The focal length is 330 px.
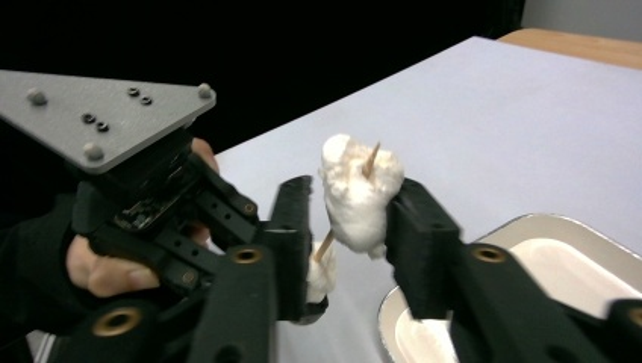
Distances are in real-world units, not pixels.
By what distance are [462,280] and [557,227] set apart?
20.3 centimetres

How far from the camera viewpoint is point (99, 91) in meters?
0.139

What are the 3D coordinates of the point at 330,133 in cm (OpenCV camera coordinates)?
(1.4, -6.2, 42.9)

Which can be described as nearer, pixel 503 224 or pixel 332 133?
pixel 503 224

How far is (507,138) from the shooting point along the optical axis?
32.2 centimetres

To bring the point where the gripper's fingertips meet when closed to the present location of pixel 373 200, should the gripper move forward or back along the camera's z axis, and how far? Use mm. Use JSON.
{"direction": "back", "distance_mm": 22}

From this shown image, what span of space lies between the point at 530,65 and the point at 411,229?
442 millimetres

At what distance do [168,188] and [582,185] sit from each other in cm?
29.7

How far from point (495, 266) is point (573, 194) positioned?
9.62 inches

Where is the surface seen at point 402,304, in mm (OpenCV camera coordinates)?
(54, 83, 219)

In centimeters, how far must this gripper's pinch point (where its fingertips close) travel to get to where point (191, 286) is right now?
10.3

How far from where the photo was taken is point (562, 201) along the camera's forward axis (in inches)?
9.80

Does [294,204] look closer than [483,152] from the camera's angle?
Yes

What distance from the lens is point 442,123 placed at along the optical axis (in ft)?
1.230

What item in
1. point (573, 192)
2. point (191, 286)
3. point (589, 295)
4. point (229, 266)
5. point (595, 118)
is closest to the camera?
point (229, 266)

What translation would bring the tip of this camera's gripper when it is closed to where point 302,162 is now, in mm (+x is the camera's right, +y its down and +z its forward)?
(-31, -29, 288)

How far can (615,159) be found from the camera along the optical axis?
0.263 m

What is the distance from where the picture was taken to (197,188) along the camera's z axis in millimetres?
190

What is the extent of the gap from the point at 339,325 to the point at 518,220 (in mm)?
144

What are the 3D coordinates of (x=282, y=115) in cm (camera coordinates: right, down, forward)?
(-11.4, -19.6, 98.9)

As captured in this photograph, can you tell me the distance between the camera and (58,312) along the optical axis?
213mm

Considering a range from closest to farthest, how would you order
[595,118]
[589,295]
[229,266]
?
[229,266], [589,295], [595,118]

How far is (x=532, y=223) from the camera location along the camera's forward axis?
22.8 cm

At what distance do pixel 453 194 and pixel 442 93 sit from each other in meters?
0.191

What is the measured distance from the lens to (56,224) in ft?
0.687

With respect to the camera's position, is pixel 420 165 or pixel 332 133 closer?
pixel 420 165

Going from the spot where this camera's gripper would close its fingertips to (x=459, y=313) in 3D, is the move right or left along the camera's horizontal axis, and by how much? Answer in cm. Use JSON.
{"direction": "right", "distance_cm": 2.0}
